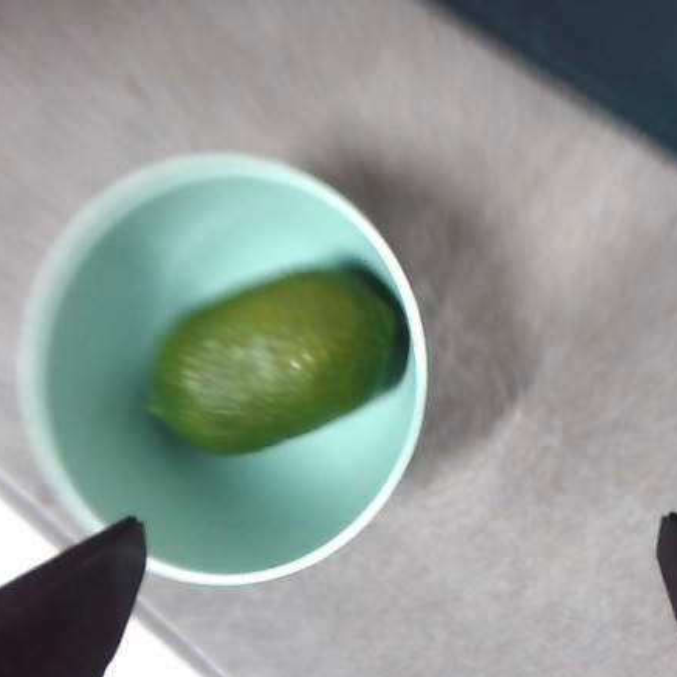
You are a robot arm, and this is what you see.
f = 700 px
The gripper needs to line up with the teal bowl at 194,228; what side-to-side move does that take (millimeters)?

68 left

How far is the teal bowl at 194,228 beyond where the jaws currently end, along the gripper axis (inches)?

4.9

